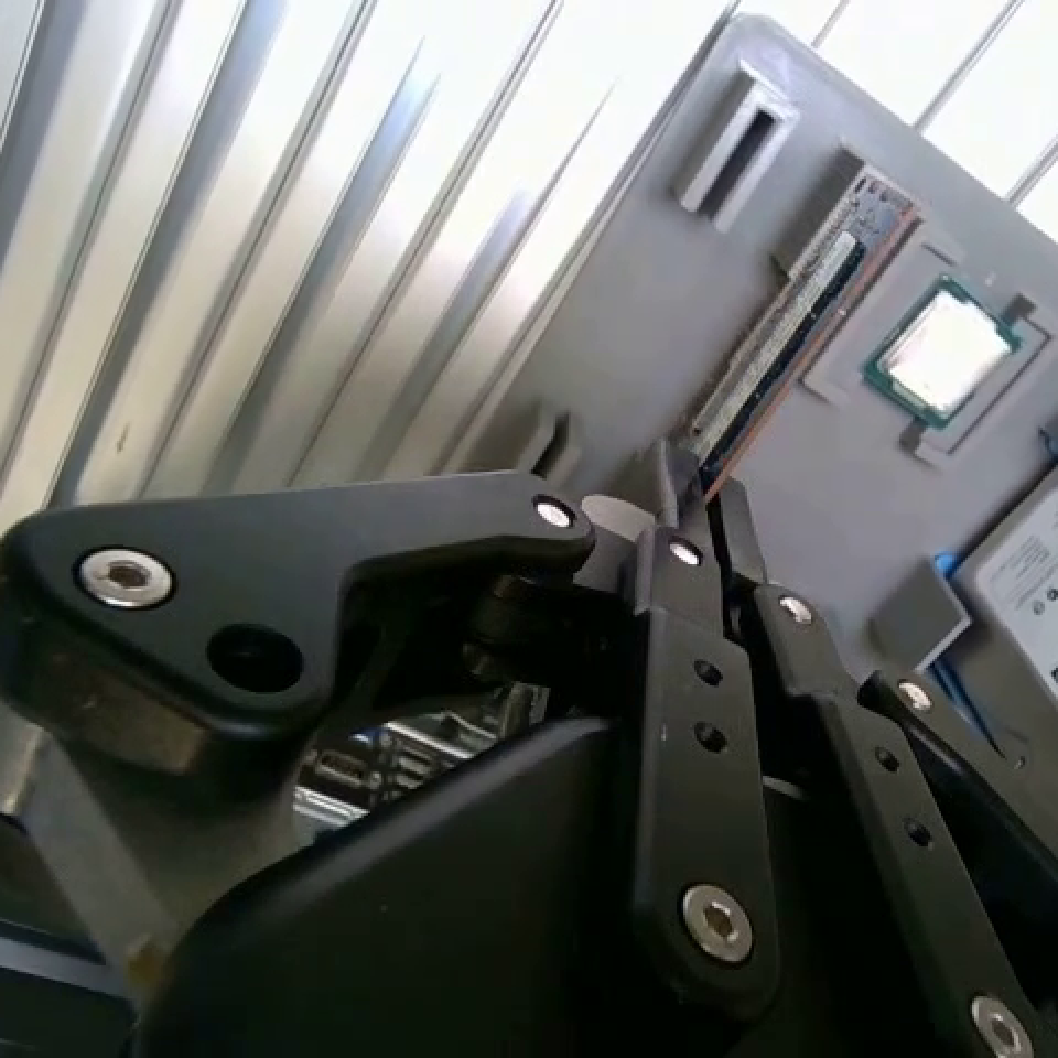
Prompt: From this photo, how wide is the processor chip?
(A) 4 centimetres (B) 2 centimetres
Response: (A)

